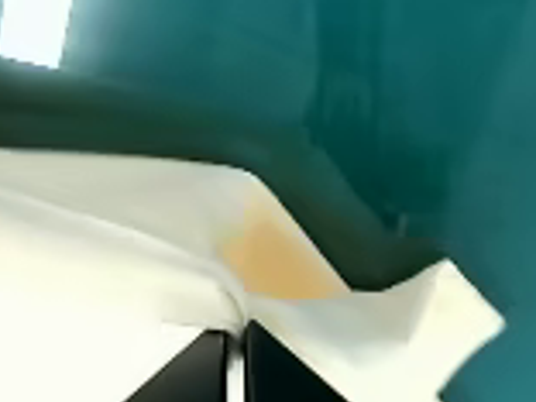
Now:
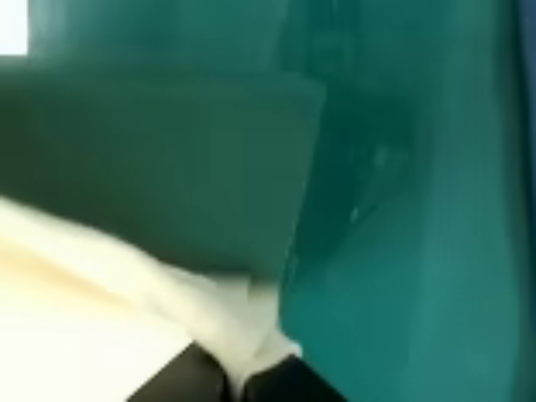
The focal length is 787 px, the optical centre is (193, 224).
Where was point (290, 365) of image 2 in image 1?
on the gripper
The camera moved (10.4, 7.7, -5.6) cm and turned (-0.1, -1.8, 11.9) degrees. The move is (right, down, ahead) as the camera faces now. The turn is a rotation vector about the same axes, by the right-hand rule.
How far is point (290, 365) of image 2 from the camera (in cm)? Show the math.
Match in image 1: it moves with the camera, so can't triangulate
Depth by eye ~ 14.0 cm
